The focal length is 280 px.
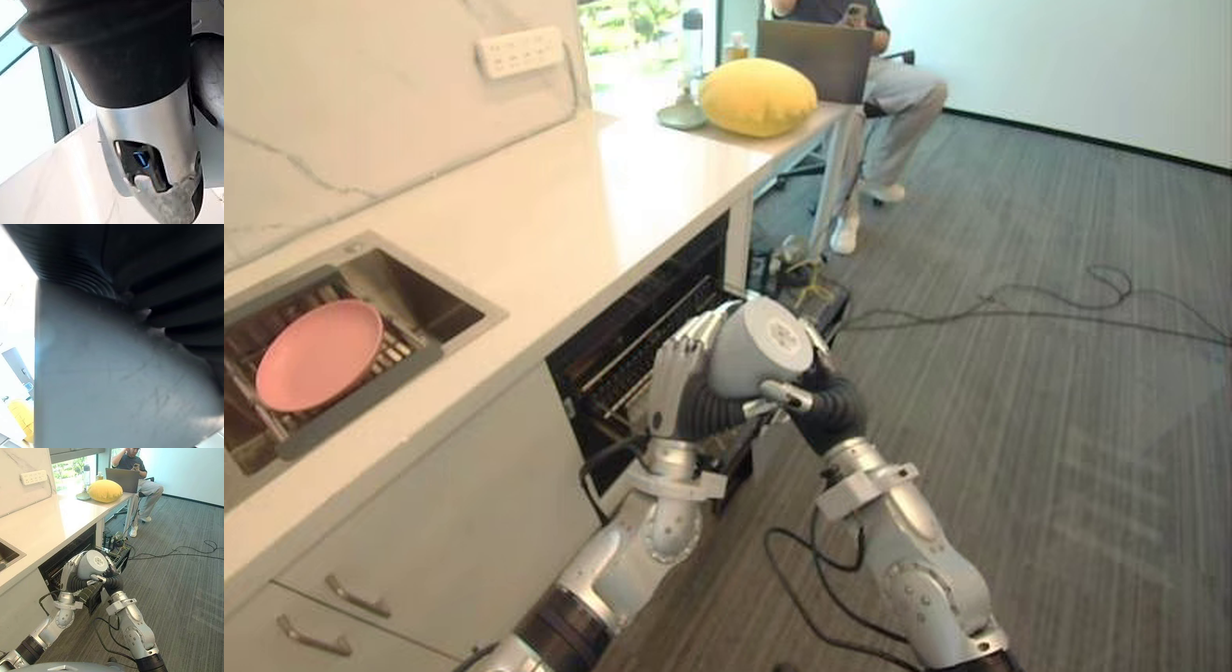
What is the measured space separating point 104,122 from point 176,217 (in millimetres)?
34

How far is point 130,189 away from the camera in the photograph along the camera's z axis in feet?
0.263

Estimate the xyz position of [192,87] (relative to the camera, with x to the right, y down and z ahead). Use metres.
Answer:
(0.020, -0.006, 0.067)

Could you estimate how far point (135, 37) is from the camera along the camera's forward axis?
0.056 meters

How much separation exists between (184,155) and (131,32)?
0.032 m

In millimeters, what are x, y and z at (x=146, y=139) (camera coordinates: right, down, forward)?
(8, 6, 66)

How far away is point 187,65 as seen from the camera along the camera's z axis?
0.061m

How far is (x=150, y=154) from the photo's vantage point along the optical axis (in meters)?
0.068

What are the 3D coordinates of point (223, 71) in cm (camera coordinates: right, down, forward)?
(2.7, -1.0, 6.5)

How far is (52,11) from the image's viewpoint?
0.175 ft

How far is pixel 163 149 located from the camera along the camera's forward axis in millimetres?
67

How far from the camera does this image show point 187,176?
0.229ft

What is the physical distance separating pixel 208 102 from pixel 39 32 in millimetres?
40

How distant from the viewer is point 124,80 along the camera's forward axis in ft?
0.201

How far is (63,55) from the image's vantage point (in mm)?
62
